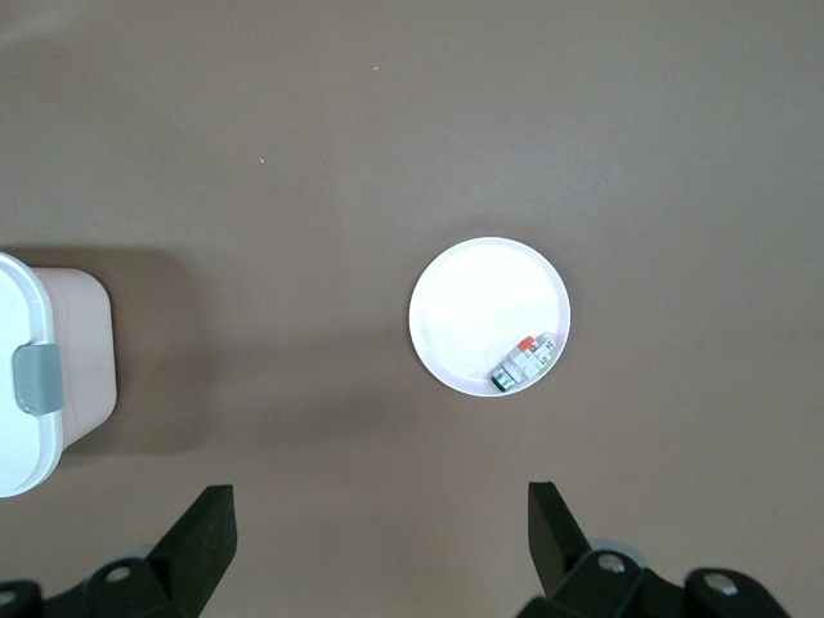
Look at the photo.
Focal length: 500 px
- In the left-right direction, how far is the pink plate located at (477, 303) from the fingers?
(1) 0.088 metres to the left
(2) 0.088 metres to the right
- (2)
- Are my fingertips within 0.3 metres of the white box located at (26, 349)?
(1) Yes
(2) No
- (2)
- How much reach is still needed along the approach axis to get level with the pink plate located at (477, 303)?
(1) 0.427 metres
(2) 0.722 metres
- (1)
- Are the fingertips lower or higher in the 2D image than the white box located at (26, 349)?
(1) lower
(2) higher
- (1)
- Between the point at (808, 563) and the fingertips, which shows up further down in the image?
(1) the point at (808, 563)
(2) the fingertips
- (1)
